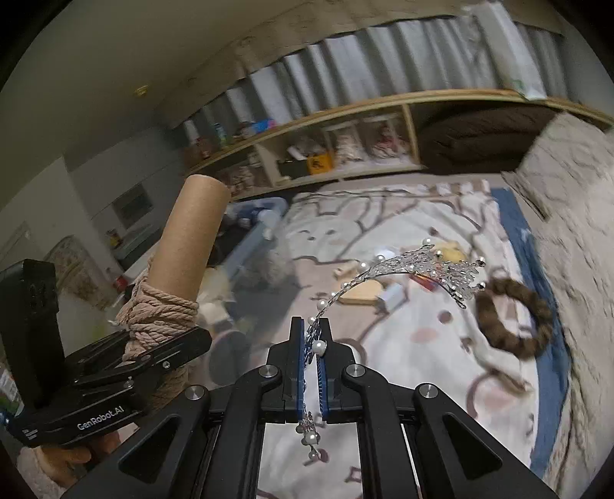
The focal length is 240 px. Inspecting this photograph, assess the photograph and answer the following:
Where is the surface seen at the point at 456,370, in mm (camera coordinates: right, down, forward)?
(203, 147, 257)

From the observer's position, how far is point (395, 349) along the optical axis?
1.080ft

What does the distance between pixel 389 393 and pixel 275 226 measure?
0.38 m

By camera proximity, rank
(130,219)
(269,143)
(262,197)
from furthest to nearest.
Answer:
(130,219)
(262,197)
(269,143)

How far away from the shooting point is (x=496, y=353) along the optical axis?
22.9 cm

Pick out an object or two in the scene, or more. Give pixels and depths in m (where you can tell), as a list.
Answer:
- patterned bedspread (422, 345): 0.315 m
- silver pearl tiara (422, 268): 0.140 m
- brown braided hair ring (514, 318)

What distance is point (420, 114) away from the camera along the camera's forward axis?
2.547ft

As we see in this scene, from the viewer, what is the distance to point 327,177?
1002 millimetres

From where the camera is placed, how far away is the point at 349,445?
23.8 cm

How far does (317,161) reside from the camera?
102.1 cm

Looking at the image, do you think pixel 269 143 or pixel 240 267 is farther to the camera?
pixel 269 143

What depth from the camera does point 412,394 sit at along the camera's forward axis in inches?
2.61

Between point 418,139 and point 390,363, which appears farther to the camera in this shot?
point 418,139

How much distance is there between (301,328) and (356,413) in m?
0.05

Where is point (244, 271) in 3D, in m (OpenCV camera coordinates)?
(-0.100, 0.010, 0.356)

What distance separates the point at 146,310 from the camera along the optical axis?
4.85 inches

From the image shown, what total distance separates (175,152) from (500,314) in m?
2.69

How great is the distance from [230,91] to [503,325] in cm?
160.5
